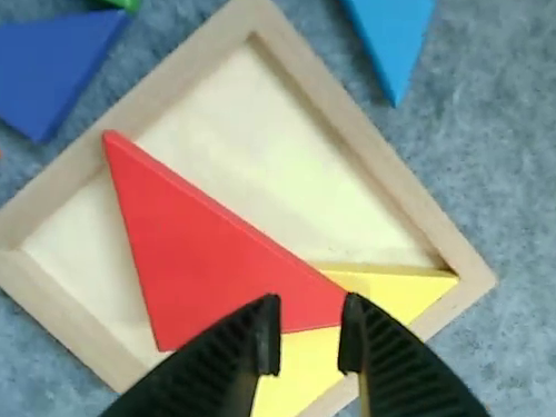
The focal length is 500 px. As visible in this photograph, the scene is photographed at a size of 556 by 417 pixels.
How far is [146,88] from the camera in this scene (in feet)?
0.495

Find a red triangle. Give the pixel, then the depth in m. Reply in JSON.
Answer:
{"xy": [200, 260], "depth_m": 0.153}

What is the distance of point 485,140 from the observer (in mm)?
163

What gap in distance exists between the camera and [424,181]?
16.5 centimetres

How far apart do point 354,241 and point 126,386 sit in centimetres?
8.9

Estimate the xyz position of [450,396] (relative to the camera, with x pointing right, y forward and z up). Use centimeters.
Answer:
(3.1, 8.7, -3.3)

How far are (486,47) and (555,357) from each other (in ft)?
0.369

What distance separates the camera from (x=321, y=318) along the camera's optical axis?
6.14 inches

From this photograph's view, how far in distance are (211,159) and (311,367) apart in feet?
0.248

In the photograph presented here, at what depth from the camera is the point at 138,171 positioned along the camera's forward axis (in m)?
0.150

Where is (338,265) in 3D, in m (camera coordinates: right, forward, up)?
(0.020, 0.166, -0.019)

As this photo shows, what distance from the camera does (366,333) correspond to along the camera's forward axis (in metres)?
0.105

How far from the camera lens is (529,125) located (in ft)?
0.533

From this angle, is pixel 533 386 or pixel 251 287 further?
pixel 533 386

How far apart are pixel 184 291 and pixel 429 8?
11.3 centimetres

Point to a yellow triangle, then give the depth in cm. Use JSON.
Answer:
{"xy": [388, 287], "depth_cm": 16.1}

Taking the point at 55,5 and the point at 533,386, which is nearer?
the point at 55,5

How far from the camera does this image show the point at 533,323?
17.4 cm

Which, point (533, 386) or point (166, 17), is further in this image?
point (533, 386)
